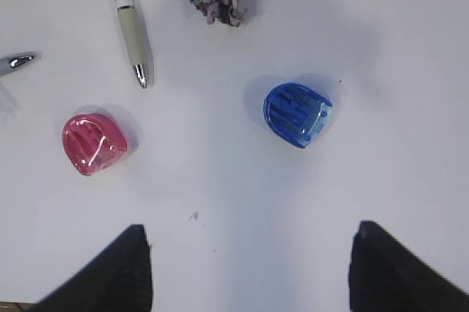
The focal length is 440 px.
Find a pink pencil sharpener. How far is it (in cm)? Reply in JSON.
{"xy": [94, 141], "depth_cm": 30.4}
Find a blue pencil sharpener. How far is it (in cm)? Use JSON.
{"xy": [297, 112], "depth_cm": 28.0}
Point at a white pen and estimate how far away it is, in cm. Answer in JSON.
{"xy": [134, 35], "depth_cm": 29.9}
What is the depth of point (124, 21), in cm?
29.8
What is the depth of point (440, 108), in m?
0.279
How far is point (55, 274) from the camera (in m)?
0.339
